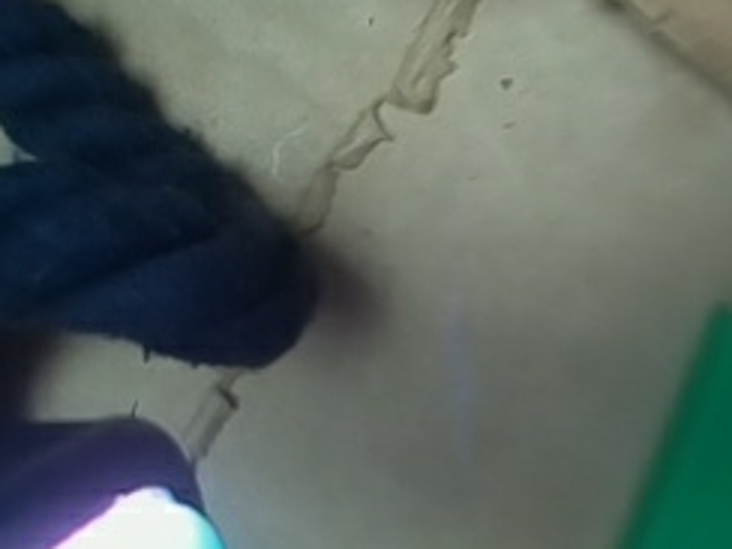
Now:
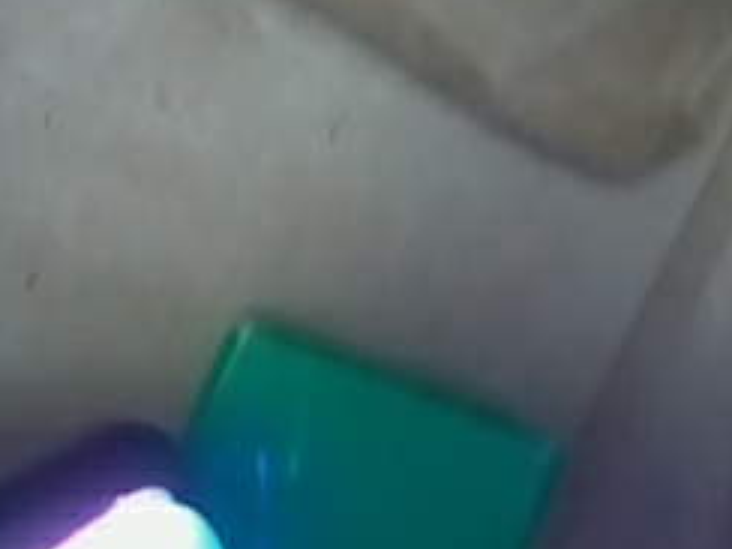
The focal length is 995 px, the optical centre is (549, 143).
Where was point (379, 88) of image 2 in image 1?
out of view
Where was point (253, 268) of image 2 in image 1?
[720, 272]
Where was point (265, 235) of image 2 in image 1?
[727, 252]
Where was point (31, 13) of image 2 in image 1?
[584, 120]
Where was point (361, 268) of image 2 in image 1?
out of view
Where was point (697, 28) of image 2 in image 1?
out of view
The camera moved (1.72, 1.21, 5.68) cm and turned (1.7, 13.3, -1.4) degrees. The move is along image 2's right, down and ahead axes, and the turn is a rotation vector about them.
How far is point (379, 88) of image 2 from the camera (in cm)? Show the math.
Same point in image 1: out of view, so can't triangulate
Depth ≈ 9.3 cm
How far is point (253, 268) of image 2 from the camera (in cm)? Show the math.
Same point in image 1: (720, 272)
Lens distortion: small
Without the rotation = (720, 272) rotated by (-1.7, -13.3, 1.4) degrees = (484, 302)
Shift in x = 484 - 253 = 231 px
Pixels from centre = 484 - 549 = -65 px
Depth = (focal length * move right - pixels from centre * move ahead) / shift = (995 * 1.72 - (-65) * 5.68) / 231 = (1711.4 - (-369.2)) / 231 = 2080.6 / 231 = 9.0 cm
